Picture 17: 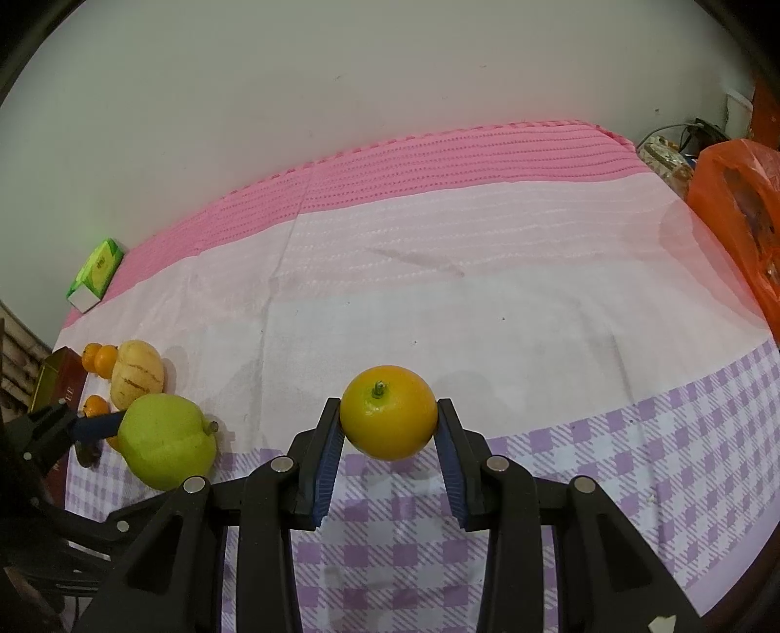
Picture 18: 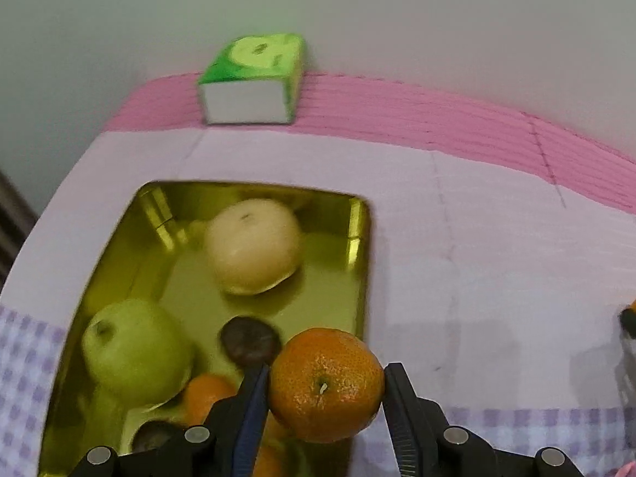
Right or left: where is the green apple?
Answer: left
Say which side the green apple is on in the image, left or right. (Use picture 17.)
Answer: left
